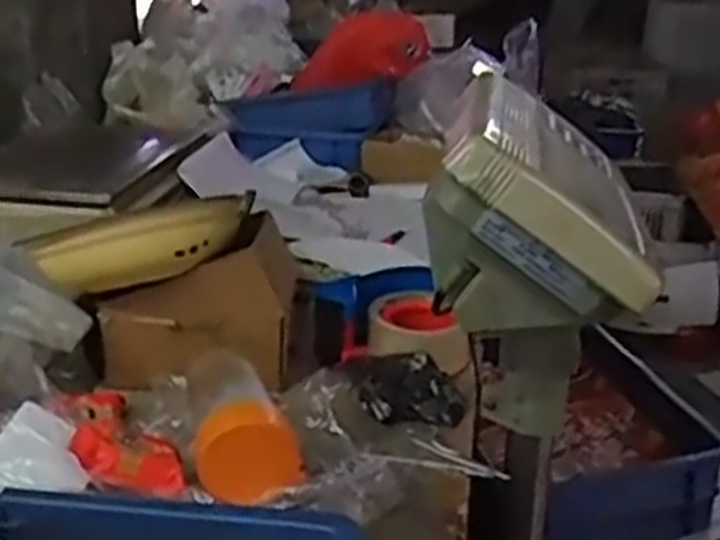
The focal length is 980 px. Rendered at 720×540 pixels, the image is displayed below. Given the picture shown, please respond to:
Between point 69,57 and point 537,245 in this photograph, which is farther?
point 69,57

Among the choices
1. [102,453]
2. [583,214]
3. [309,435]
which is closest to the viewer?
[583,214]

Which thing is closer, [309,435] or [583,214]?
[583,214]

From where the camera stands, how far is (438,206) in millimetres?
647

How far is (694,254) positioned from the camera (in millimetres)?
2692

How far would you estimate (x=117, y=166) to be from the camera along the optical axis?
1.69m

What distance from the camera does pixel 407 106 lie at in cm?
187.1

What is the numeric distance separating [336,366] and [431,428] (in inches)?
5.27

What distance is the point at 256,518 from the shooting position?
1.747 feet

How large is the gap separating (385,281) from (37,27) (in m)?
1.06

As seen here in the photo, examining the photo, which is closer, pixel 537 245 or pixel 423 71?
pixel 537 245

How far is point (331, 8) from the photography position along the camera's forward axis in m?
2.85

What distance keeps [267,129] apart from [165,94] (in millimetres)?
190

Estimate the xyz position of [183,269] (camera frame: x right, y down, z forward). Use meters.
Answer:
(-0.151, -0.001, 0.837)

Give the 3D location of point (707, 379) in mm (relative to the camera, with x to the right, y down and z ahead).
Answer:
(913, 289, 2577)

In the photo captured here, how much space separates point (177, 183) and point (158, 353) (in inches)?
19.66

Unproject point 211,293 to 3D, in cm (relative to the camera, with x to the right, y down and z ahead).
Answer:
(-13.0, 2.0, 85.2)

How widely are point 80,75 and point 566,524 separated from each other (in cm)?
121.3

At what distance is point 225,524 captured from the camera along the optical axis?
1.756 feet

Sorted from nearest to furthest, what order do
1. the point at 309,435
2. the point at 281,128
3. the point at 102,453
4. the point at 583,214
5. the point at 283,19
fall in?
the point at 583,214 → the point at 102,453 → the point at 309,435 → the point at 281,128 → the point at 283,19

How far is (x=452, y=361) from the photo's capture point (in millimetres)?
954

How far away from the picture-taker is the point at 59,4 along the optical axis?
1750mm

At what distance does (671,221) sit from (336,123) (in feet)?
4.71
